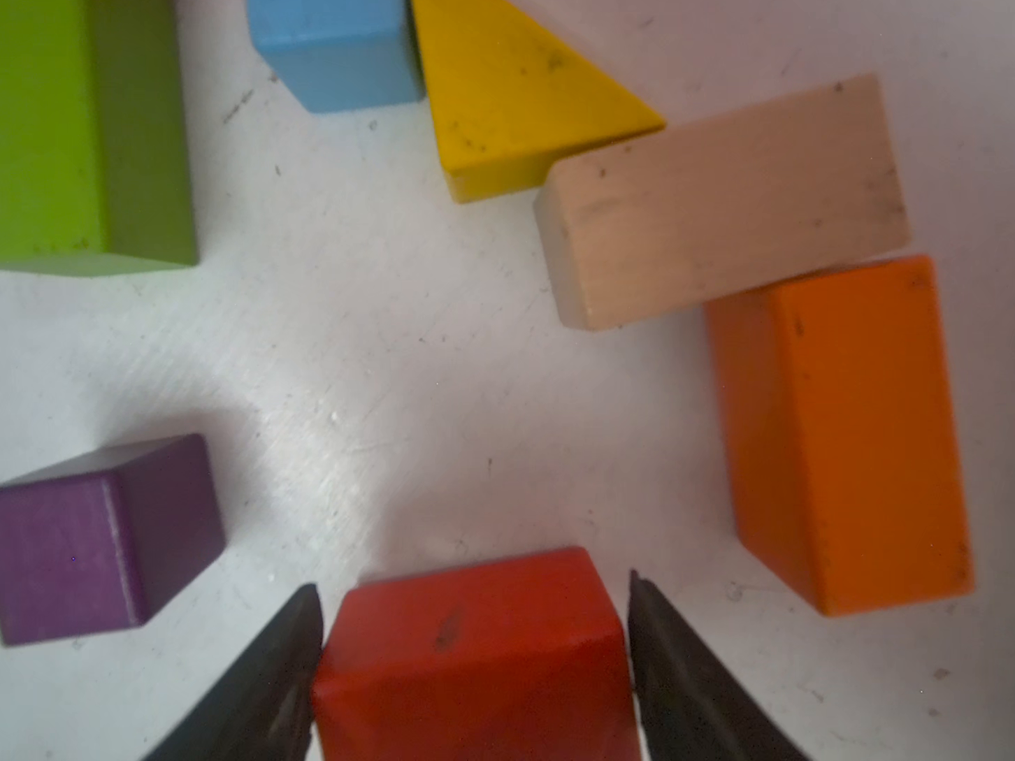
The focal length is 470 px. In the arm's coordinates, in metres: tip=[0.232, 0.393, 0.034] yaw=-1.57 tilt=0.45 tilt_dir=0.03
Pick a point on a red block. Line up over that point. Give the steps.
Red block: pixel (470, 655)
Going straight down, the gripper lands at: (484, 609)
Gap right in the picture ≈ -0.002 m
Gap up in the picture ≈ 0.001 m
Picture right, in the arm's axes = (cos(yaw), sin(yaw)) = (cos(-1.57), sin(-1.57)) = (0.001, -1.000)
Picture up, in the arm's axes = (-sin(yaw), cos(yaw)) = (1.000, 0.001)
Move = gap right * picture right + gap up * picture up = -0.002 * (0.001, -1.000) + 0.001 * (1.000, 0.001) = (0.001, 0.002) m
Goal = tip + move = (0.232, 0.393) + (0.001, 0.002) = (0.233, 0.395) m
Length of the move = sqrt(0.001^2 + 0.002^2) = 0.002 m
Lined up before moving (within 0.02 m)? 0.002 < 0.02, so yes
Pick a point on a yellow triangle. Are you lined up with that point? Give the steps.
Yellow triangle: pixel (507, 68)
Going straight down, the gripper lands at: (484, 609)
Gap right in the picture ≈ 0.003 m
Gap up in the picture ≈ 0.098 m
Picture right, in the arm's axes = (cos(yaw), sin(yaw)) = (cos(-1.57), sin(-1.57)) = (0.001, -1.000)
Picture up, in the arm's axes = (-sin(yaw), cos(yaw)) = (1.000, 0.001)
Move = gap right * picture right + gap up * picture up = 0.003 * (0.001, -1.000) + 0.098 * (1.000, 0.001) = (0.098, -0.003) m
Goal = tip + move = (0.232, 0.393) + (0.098, -0.003) = (0.330, 0.390) m
Length of the move = sqrt(0.098^2 + (-0.003)^2) = 0.098 m
Lined up (within 0.02 m)? 0.098 >= 0.02, so no
